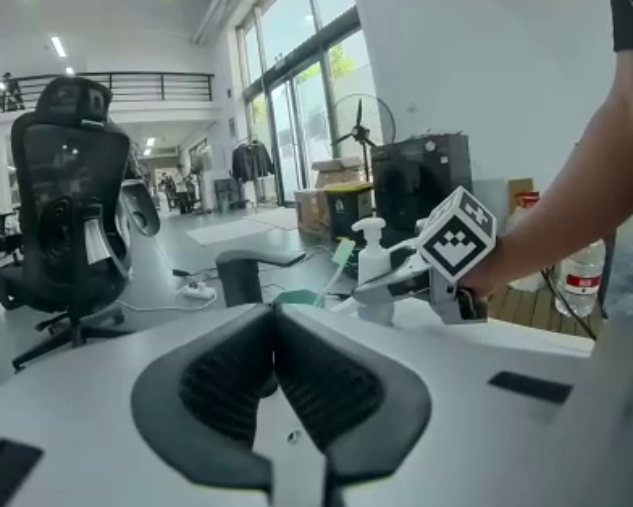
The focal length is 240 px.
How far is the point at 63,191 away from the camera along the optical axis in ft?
1.84

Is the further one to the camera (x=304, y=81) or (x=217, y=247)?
(x=304, y=81)

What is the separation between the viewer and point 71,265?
609 millimetres

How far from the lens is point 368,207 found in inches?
92.28

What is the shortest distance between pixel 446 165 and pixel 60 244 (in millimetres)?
2116

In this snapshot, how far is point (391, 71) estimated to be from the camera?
91.85 inches

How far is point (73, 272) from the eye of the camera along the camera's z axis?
2.010 ft

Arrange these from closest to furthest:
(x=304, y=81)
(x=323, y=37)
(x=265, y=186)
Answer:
(x=323, y=37), (x=304, y=81), (x=265, y=186)

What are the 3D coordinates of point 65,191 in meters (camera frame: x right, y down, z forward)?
(-0.874, -0.162, 0.566)

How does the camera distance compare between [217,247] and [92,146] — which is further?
[217,247]

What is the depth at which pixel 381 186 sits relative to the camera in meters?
1.90

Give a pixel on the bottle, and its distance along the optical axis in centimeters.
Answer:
(373, 259), 39.8 centimeters

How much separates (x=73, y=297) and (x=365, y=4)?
3.90 metres

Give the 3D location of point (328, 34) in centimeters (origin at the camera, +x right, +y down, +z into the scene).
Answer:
(33.9, -333.1, 283.4)

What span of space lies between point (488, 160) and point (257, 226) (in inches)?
119.36

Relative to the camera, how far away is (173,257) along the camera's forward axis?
7.732 ft

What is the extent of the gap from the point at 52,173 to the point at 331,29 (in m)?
4.07

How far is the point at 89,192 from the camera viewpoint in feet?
2.16
